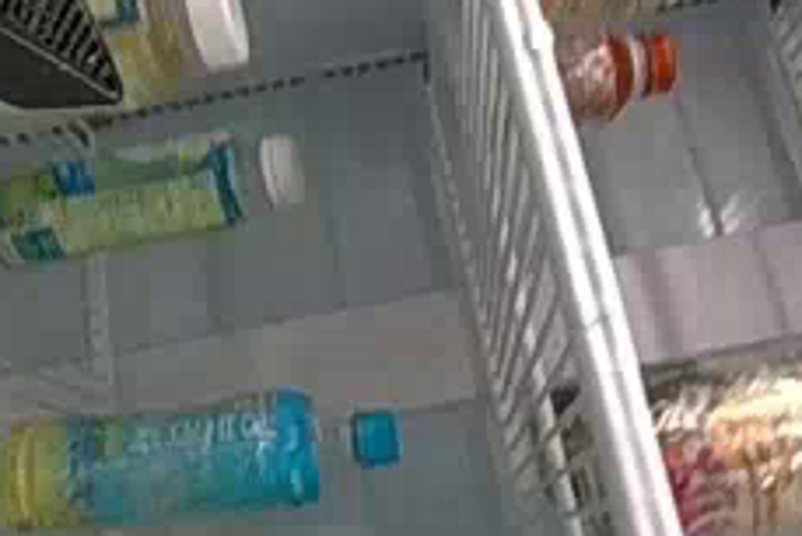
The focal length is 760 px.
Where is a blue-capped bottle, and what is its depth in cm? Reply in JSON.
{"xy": [225, 460], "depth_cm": 38.0}
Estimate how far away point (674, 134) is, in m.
0.611
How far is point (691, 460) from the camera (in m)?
0.243
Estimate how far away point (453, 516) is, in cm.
54.6
